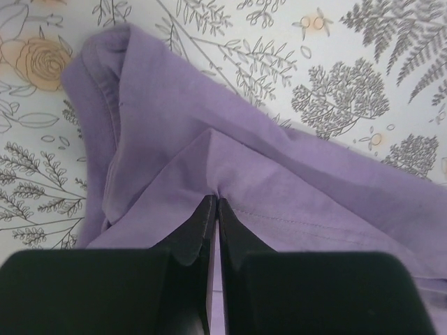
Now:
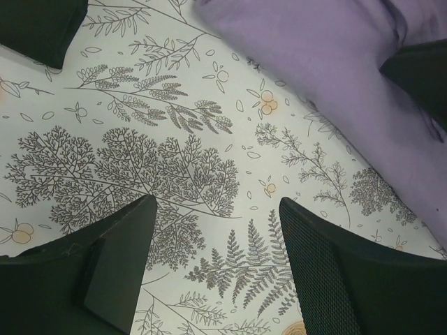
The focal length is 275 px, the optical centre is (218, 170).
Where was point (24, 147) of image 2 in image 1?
out of view
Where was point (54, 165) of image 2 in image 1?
out of view
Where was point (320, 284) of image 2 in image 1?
on the gripper
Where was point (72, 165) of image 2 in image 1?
out of view
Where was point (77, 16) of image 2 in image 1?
out of view
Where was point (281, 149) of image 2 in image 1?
out of view
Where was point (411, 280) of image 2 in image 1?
on the gripper
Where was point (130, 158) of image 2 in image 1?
out of view
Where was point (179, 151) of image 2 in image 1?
out of view
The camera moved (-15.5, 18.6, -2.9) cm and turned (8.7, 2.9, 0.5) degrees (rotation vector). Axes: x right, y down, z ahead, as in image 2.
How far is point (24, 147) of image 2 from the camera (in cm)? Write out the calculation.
In image 1: out of view, so can't triangulate
Estimated depth ≈ 17.1 cm
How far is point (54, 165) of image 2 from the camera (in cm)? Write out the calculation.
In image 1: out of view, so can't triangulate
Estimated depth ≈ 17.7 cm
